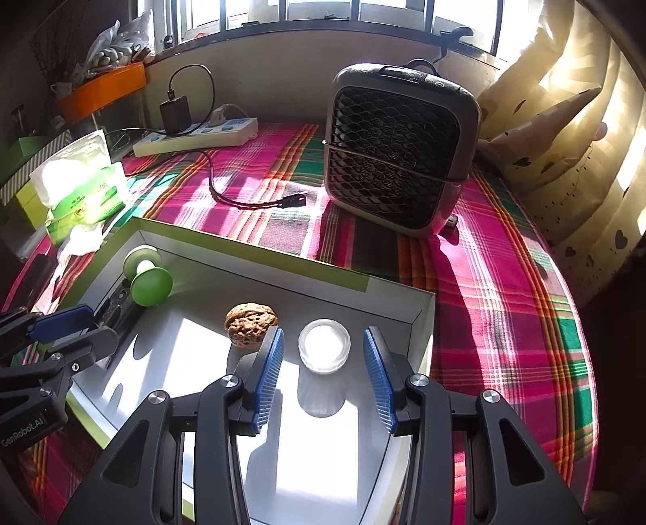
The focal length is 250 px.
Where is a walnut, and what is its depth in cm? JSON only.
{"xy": [250, 323], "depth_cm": 12.5}
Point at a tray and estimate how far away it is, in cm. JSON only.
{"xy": [420, 315], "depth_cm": 13.7}
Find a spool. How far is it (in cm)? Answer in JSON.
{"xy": [147, 281], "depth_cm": 13.7}
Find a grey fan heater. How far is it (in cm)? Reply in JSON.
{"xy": [400, 158], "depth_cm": 15.6}
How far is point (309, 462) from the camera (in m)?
0.099
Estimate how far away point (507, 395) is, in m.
0.116
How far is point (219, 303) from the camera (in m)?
0.157
